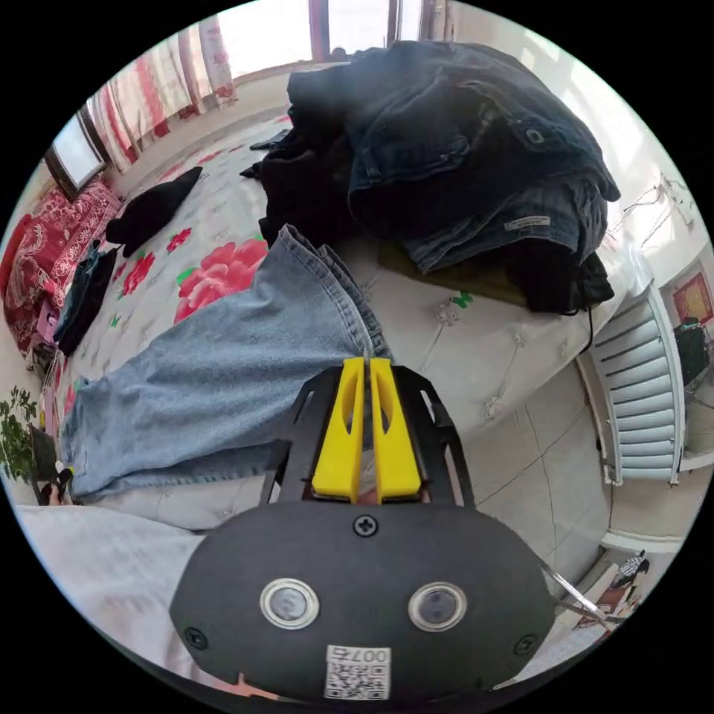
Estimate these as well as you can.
Input: How much distance separates the camera from the point at [179, 272], in inches? Tell me briefly.
Output: Its depth is about 15.8 inches.
Input: Camera distance of the point at [403, 254], in inches? Tell me briefly.
Output: That's 13.4 inches.
Input: Which one is closer to the lens, the point at [324, 205] or the point at [511, 259], in this image? Tell me briefly.
Output: The point at [324, 205] sits closer.
Input: Tell me how far into the scene the point at [472, 269] sits, measured from the camera. Use inches. Tell me briefly.
Output: 13.4 inches from the camera.
Input: How far from the point at [179, 272] is the point at [511, 259], in inches? Tell me briefly.
Output: About 31.0 inches apart.
Input: How far into the scene is the point at [531, 385], counting from the camera, in inches? Tell me briefly.
Output: That's 11.7 inches.
